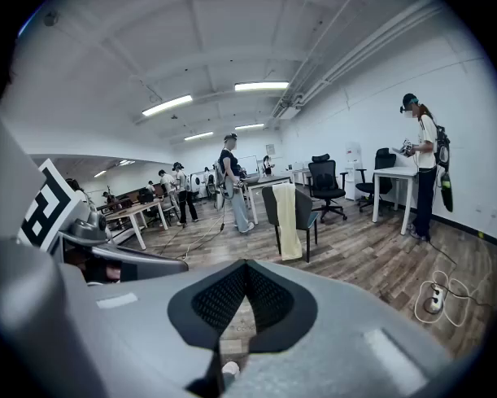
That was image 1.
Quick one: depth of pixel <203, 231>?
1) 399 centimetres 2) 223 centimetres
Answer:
2
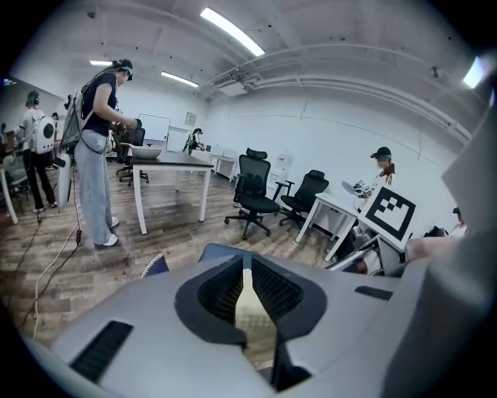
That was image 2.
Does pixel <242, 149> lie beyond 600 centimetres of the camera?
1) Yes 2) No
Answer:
2
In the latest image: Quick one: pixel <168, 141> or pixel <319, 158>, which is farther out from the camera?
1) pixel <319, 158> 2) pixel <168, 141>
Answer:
2
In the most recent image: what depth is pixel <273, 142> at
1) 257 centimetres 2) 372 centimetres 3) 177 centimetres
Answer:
1
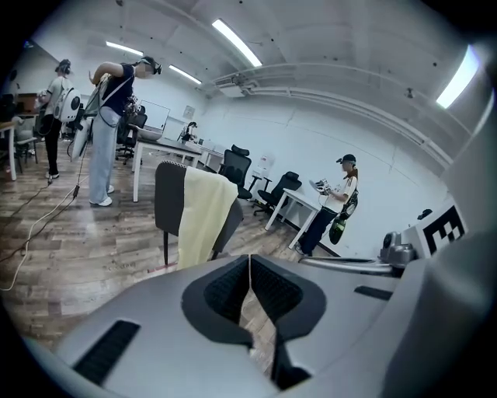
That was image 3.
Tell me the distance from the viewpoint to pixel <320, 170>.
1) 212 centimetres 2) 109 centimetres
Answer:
1
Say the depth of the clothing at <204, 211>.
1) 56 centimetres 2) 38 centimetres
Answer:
2
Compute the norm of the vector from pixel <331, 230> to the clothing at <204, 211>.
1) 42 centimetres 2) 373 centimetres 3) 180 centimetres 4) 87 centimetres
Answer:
3
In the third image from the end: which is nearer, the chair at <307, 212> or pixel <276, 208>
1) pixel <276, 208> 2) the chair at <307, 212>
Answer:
2
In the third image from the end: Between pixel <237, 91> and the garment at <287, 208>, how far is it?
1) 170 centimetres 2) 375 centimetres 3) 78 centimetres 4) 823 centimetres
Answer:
2
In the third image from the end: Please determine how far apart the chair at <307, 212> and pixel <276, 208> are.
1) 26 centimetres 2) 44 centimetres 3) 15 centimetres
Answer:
1
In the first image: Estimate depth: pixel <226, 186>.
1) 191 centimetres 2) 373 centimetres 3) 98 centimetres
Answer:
1
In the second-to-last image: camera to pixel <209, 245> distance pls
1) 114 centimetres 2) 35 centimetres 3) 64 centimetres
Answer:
3
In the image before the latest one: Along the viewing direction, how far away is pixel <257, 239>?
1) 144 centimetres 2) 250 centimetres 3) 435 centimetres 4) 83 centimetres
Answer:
1
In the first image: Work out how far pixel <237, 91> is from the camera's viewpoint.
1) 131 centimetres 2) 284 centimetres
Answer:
2
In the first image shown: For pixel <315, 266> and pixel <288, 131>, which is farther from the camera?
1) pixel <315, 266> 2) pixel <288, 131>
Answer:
2
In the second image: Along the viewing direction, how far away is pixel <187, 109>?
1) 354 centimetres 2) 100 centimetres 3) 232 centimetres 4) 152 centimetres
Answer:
1
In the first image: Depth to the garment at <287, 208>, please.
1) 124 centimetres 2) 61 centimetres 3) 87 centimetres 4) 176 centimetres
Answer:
3
